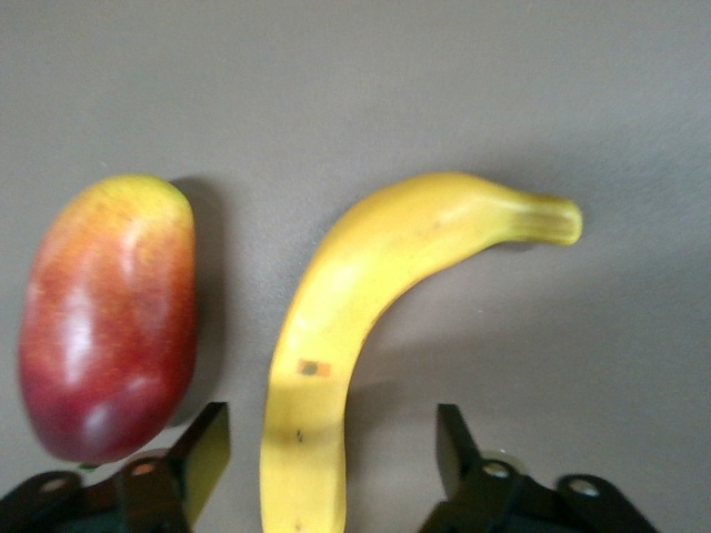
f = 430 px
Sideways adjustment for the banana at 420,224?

Right 3.1 cm

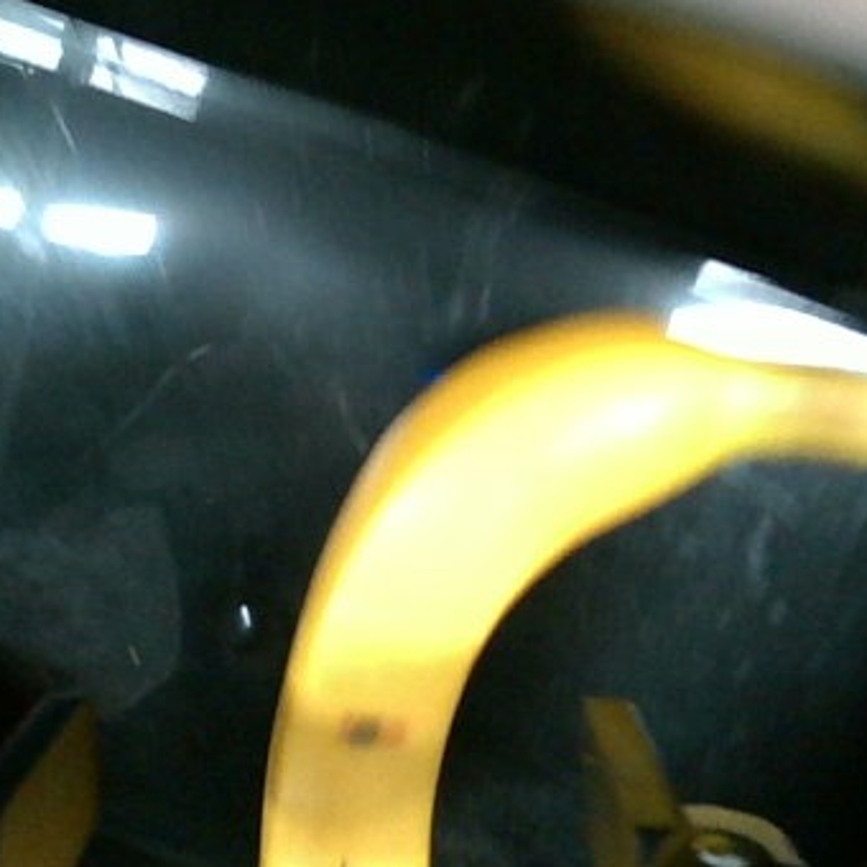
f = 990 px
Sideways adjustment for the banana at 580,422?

Right 3.9 cm

